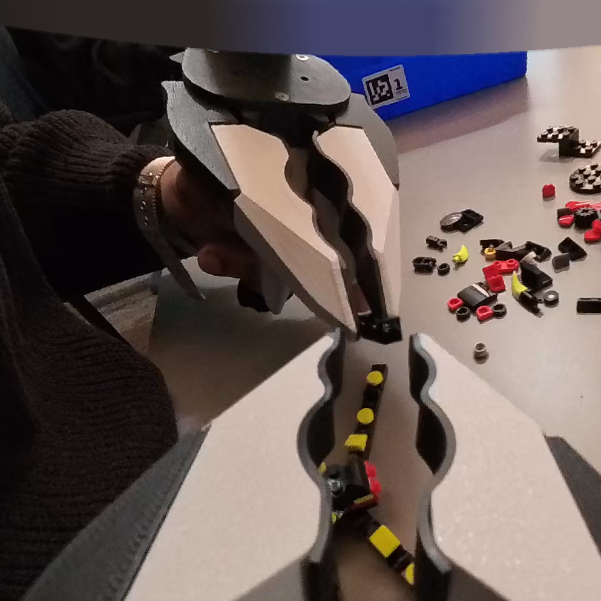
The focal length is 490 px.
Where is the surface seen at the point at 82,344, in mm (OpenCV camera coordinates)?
(-121, 29, 304)

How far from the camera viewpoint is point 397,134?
48.6 cm

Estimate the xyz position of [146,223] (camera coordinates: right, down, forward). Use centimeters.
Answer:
(-9.0, -4.3, 33.1)

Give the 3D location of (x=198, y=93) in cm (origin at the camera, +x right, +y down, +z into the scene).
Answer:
(-3.7, -7.9, 22.0)

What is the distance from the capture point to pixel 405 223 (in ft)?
1.181

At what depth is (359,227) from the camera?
18.6cm

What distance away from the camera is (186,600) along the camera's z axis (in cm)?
6.2

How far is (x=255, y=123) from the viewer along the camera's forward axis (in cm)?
21.9

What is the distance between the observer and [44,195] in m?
0.350

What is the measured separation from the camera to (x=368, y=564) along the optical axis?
176 mm

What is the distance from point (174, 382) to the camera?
0.321 meters

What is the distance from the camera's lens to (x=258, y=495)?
7.8 centimetres
